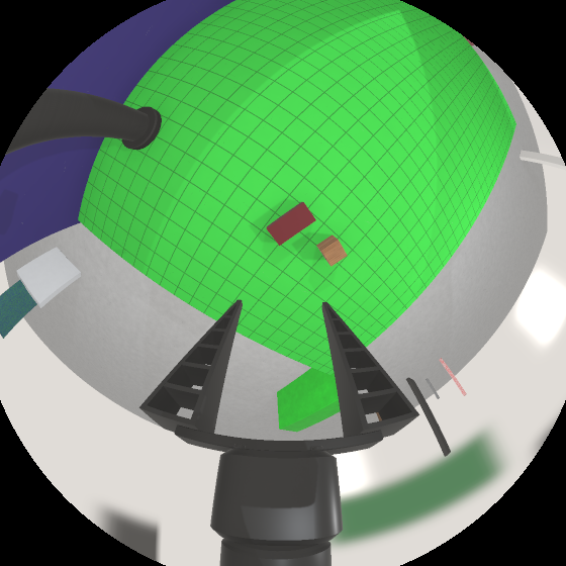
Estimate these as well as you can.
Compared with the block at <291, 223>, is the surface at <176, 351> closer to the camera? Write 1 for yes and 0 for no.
0
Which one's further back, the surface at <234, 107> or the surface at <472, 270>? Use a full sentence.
Of the two, the surface at <234, 107> and the surface at <472, 270>, the farther is the surface at <472, 270>.
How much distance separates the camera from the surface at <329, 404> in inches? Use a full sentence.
The distance between the lens and the surface at <329, 404> is 47.4 in.
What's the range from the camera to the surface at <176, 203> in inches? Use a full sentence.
The distance from the camera to the surface at <176, 203> is 11.5 in.
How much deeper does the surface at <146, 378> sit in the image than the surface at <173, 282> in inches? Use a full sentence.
Behind the surface at <173, 282>, at a greater camera distance, sits the surface at <146, 378>, by 51.4 in.
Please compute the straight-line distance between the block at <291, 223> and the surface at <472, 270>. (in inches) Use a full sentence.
From the block at <291, 223> to the surface at <472, 270> it is 86.0 in.
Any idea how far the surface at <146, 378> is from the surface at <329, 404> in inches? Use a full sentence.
As the crow flies, the surface at <146, 378> to the surface at <329, 404> is 81.3 in.
